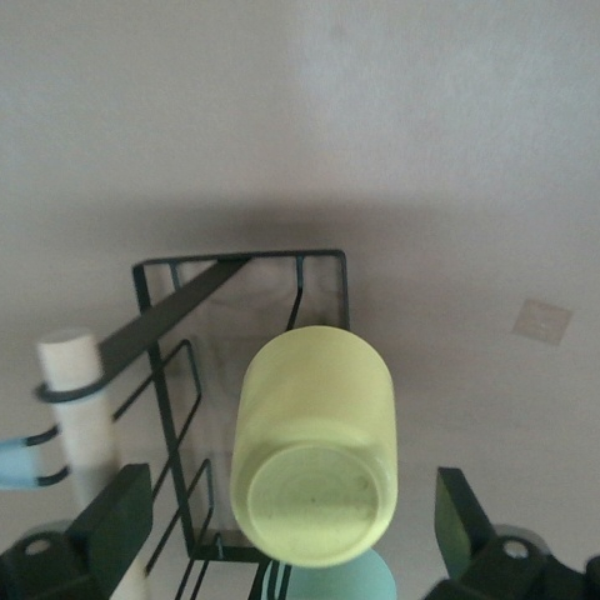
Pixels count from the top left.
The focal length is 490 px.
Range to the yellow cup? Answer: 152 mm
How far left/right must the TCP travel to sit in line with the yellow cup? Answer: 6 mm right
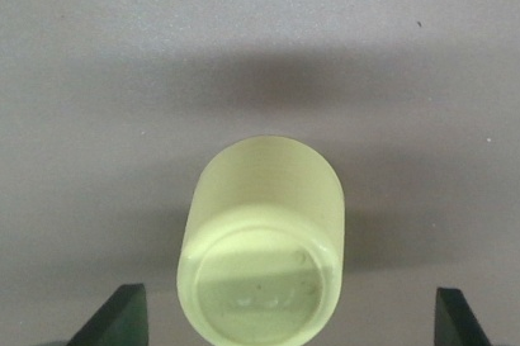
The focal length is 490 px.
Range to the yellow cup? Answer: 165 mm
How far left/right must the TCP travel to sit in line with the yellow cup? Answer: 10 mm left
